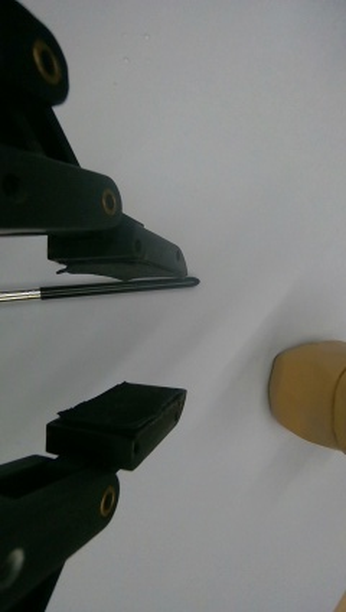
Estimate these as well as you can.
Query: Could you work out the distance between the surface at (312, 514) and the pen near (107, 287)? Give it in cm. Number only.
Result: 26.0
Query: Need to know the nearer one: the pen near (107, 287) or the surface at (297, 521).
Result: pen near (107, 287)
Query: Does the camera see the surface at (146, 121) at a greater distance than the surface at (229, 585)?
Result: nope
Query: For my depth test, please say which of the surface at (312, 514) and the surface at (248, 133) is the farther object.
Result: surface at (312, 514)
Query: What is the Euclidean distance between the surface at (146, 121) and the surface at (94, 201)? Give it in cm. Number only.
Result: 16.7
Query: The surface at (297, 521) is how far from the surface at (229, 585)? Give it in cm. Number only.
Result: 7.3
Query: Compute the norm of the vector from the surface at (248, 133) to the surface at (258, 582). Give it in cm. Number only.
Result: 35.0
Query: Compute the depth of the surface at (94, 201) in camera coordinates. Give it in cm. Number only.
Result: 6.6
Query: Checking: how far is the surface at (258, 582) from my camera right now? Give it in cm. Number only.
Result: 25.0
